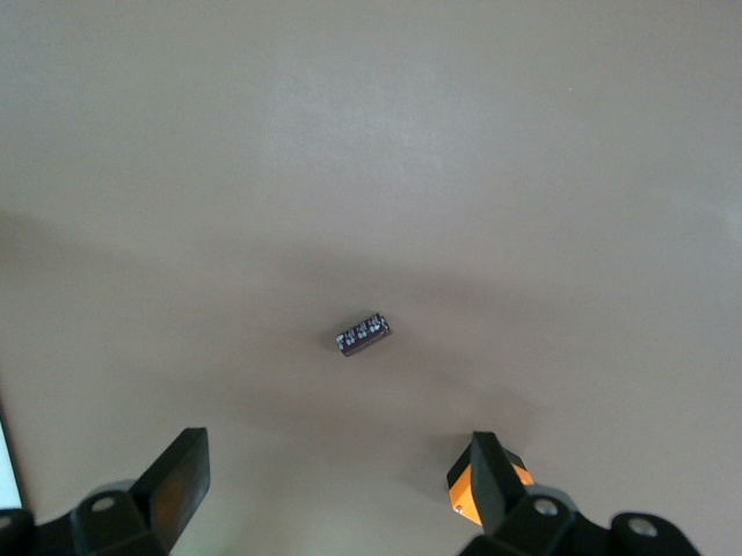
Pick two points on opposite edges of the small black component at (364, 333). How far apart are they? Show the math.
Physical size ≈ 6.4 cm
Opposite edges: (338, 348), (385, 322)
Size in pixels = √((385 − 338)² + (348 − 322)²) = 54 px
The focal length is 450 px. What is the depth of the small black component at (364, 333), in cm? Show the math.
Distance from the camera = focal length × physical size ÷ size in pixels = 450 × 6.4 ÷ 54 = 53.3 cm
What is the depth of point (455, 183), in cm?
52.2
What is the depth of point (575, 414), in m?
0.57
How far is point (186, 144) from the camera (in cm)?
52.2
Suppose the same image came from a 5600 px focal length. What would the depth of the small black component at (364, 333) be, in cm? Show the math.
Distance from the camera = focal length × physical size ÷ size in pixels = 5600 × 6.4 ÷ 54 = 663.7 cm
